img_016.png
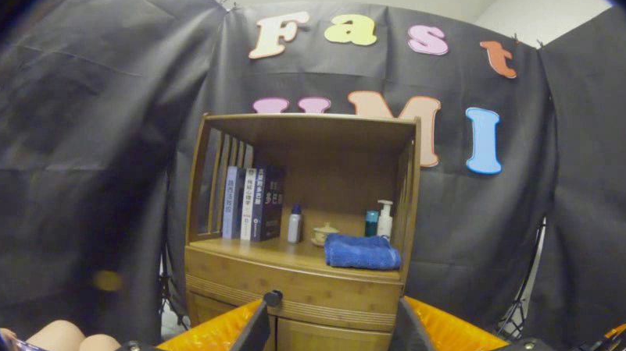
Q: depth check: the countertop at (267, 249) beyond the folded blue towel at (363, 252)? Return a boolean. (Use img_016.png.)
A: true
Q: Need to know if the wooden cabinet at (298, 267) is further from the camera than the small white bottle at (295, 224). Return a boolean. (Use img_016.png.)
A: false
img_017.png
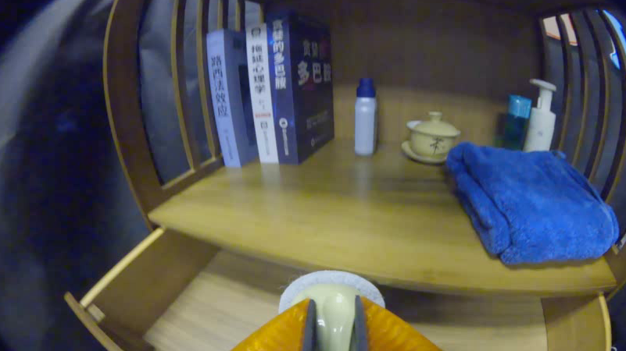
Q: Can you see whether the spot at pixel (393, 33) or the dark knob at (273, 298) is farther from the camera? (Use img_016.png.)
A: spot at pixel (393, 33)
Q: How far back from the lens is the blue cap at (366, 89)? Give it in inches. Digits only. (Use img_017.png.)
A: 14.1
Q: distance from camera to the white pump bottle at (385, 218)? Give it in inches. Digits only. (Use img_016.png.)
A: 29.2
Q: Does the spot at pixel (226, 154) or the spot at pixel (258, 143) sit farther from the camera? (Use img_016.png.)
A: spot at pixel (258, 143)
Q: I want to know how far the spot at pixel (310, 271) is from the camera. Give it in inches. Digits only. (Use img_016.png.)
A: 20.0
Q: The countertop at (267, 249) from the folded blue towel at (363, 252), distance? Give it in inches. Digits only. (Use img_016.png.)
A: 10.6
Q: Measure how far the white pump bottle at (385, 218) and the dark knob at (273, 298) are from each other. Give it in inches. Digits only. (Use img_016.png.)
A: 17.0
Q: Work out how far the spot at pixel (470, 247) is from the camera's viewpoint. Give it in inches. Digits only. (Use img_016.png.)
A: 31.2
